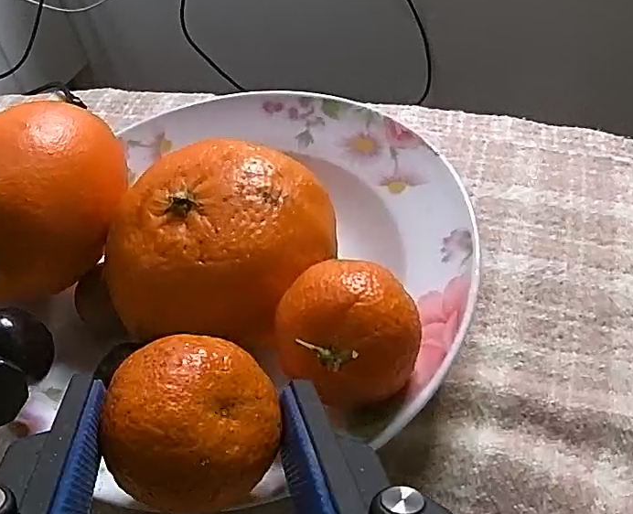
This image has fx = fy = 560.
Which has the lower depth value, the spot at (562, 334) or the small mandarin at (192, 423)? The small mandarin at (192, 423)
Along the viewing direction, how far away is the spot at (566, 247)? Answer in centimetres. 21.0 centimetres
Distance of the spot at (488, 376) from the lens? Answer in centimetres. 17.8 centimetres
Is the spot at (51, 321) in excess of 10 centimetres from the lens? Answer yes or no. Yes
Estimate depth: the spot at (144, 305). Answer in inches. 6.1 inches
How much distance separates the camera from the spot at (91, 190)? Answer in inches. 6.6 inches
